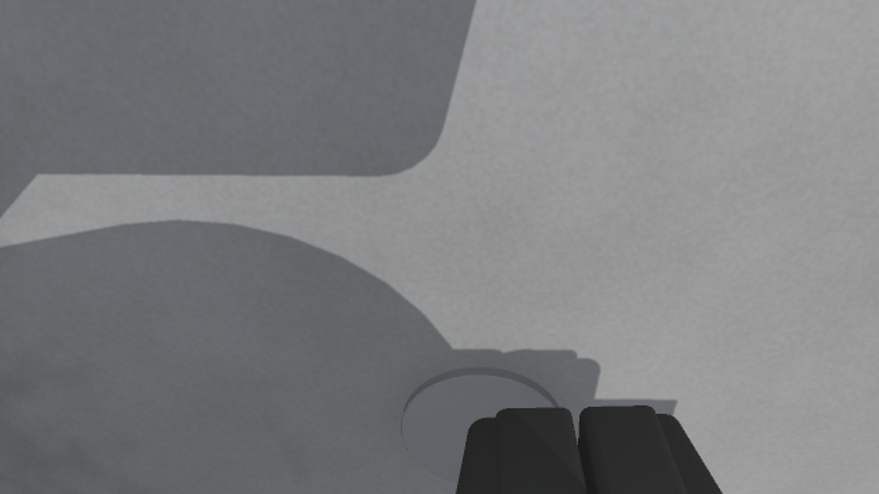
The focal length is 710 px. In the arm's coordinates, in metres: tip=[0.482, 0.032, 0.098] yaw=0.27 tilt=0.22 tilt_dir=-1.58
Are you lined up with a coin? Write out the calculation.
Coin: at (459, 406)
Going straight down, the gripper lands at: (567, 353)
Error right in the image ≈ -0.015 m
Error up in the image ≈ -0.008 m
Image right, in the arm's axes = (cos(yaw), sin(yaw)) = (cos(0.27), sin(0.27)) = (0.964, 0.267)
Image up, in the arm's axes = (-sin(yaw), cos(yaw)) = (-0.267, 0.964)
Move = error right × image right + error up × image up = -0.015 × (0.964, 0.267) + (-0.008) × (-0.267, 0.964) = (-0.012, -0.012) m
New position = tip + move = (0.482, 0.032) + (-0.012, -0.012) = (0.470, 0.020) m
Distance to move = √((-0.012)² + (-0.012)²) = 0.017 m
Lined up (within 0.02 m)? 0.017 < 0.02, so yes
